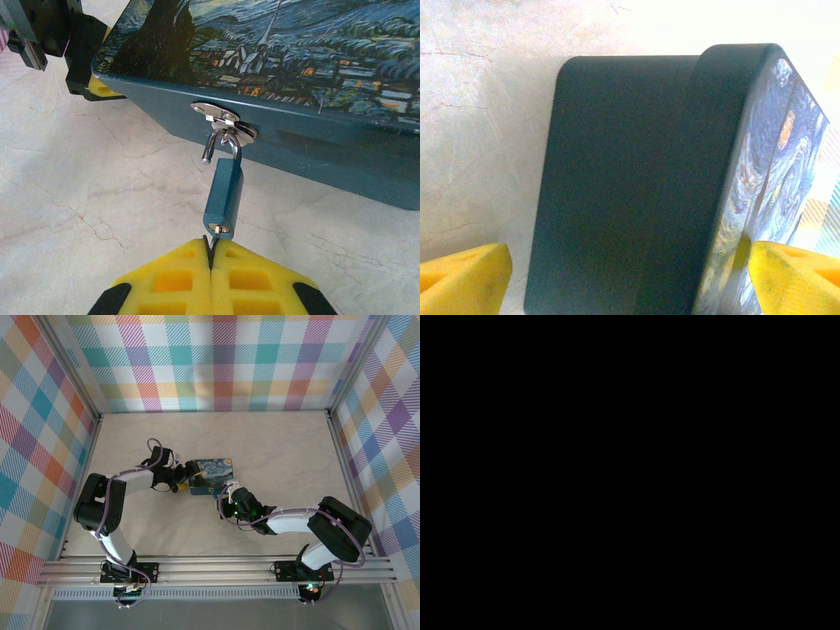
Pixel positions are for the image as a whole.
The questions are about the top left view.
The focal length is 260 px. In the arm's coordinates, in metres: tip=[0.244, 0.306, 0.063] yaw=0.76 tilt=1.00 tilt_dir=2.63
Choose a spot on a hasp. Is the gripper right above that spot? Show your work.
Hasp: pixel (223, 121)
Spot straight below the gripper: (252, 266)
Error right in the image ≈ 0.008 m (measured in the arm's xy plane; from this camera angle, the point appears left of the landing spot)
Error up in the image ≈ 0.053 m
Image right, in the arm's axes = (cos(yaw), sin(yaw)) = (cos(0.76), sin(0.76)) = (0.725, 0.689)
Image up, in the arm's axes = (-sin(yaw), cos(yaw)) = (-0.689, 0.725)
Move = error right · image right + error up · image up = 0.008 · (0.725, 0.689) + 0.053 · (-0.689, 0.725) = (-0.031, 0.044) m
Goal = tip + move = (0.244, 0.306) + (-0.031, 0.044) = (0.213, 0.350) m
Distance to move = √((-0.031)² + 0.044²) = 0.054 m
Lined up (within 0.02 m)? 0.054 ≥ 0.02, so no
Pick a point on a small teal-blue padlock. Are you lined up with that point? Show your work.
Small teal-blue padlock: pixel (223, 193)
Spot straight below the gripper: (252, 266)
Error right in the image ≈ 0.007 m (measured in the arm's xy plane; from this camera angle, the point appears left of the landing spot)
Error up in the image ≈ 0.021 m
Image right, in the arm's axes = (cos(yaw), sin(yaw)) = (cos(0.76), sin(0.76)) = (0.725, 0.689)
Image up, in the arm's axes = (-sin(yaw), cos(yaw)) = (-0.689, 0.725)
Move = error right · image right + error up · image up = 0.007 · (0.725, 0.689) + 0.021 · (-0.689, 0.725) = (-0.009, 0.020) m
Goal = tip + move = (0.244, 0.306) + (-0.009, 0.020) = (0.235, 0.326) m
Distance to move = √((-0.009)² + 0.020²) = 0.022 m
Lined up (within 0.02 m)? 0.022 ≥ 0.02, so no
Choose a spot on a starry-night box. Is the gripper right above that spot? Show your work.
Starry-night box: pixel (296, 65)
Spot straight below the gripper: (252, 266)
Error right in the image ≈ 0.041 m
Error up in the image ≈ 0.053 m
Image right, in the arm's axes = (cos(yaw), sin(yaw)) = (cos(0.76), sin(0.76)) = (0.725, 0.689)
Image up, in the arm's axes = (-sin(yaw), cos(yaw)) = (-0.689, 0.725)
Move = error right · image right + error up · image up = 0.041 · (0.725, 0.689) + 0.053 · (-0.689, 0.725) = (-0.007, 0.067) m
Goal = tip + move = (0.244, 0.306) + (-0.007, 0.067) = (0.237, 0.373) m
Distance to move = √((-0.007)² + 0.067²) = 0.067 m
Lined up (within 0.02 m)? 0.067 ≥ 0.02, so no
